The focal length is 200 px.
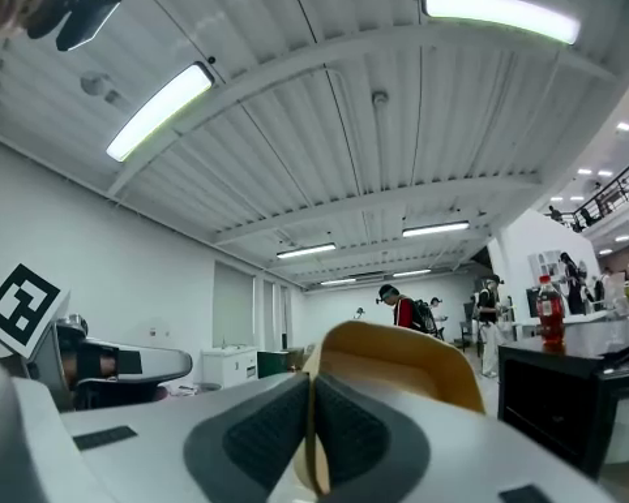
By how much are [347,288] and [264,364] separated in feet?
10.228

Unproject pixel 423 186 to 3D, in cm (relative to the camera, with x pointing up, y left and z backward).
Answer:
(90.9, -147.8, -248.4)

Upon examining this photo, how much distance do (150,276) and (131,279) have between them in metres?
0.308

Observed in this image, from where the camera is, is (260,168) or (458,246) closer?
(260,168)

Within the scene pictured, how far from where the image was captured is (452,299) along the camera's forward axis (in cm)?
459.9

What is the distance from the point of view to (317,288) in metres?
5.889

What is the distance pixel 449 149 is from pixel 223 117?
2.340 m

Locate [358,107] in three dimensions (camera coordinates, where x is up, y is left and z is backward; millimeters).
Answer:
(1270, -378, -1541)

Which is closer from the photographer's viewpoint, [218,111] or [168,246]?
[218,111]

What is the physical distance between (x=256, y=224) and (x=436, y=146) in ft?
8.928

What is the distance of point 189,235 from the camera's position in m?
2.951

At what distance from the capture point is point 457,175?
7.532ft

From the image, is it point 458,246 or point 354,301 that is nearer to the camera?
point 458,246

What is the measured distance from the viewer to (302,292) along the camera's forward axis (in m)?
5.970

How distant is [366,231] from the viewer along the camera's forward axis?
12.625 ft

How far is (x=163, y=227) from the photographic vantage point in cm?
274.9

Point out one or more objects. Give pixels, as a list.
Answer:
- red-labelled bottle (546, 302)

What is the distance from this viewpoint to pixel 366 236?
13.291 feet
